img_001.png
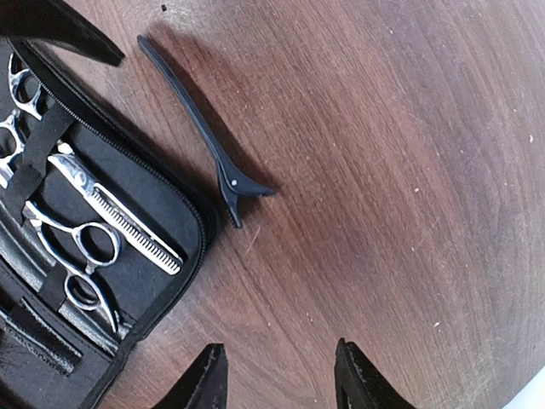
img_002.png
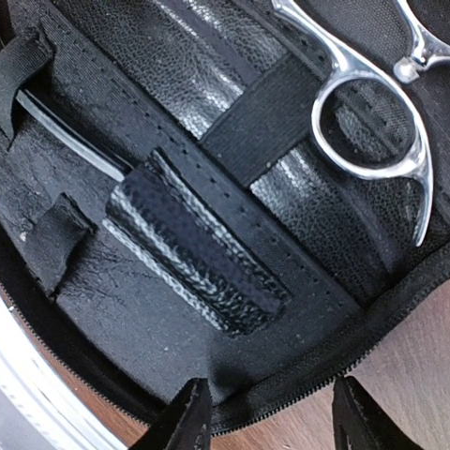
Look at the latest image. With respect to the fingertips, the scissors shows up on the right side of the frame.
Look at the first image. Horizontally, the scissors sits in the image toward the left.
